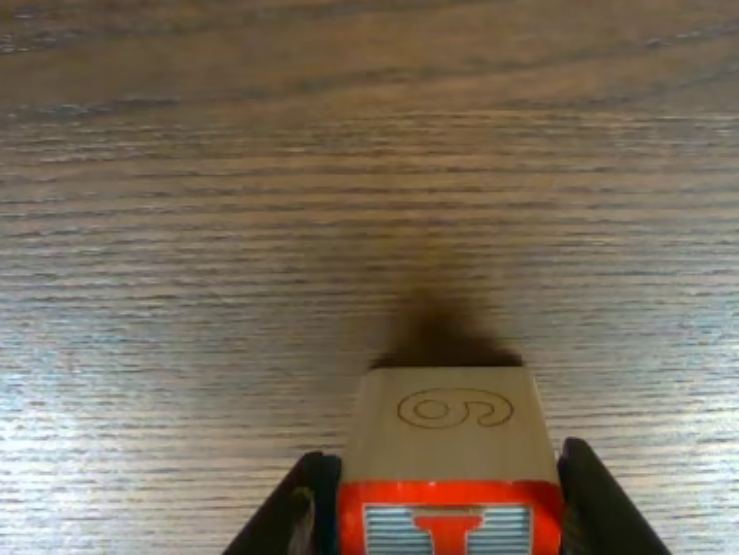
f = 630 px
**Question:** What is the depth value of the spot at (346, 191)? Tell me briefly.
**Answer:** The spot at (346, 191) appears at a camera distance of 101mm.

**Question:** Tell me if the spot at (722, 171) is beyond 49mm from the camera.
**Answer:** Yes.

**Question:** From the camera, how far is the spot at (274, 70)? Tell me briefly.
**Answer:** The z-distance from the camera to the spot at (274, 70) is 95mm.

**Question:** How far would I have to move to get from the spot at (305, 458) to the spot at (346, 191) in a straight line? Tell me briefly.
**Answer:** Between the spot at (305, 458) and the spot at (346, 191), the distance is 41mm.

